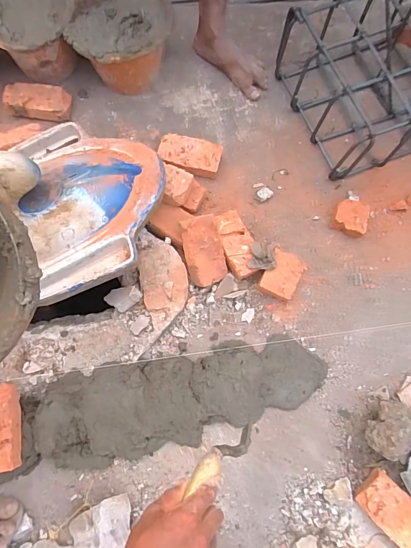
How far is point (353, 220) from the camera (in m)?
0.901
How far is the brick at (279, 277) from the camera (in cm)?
86.9
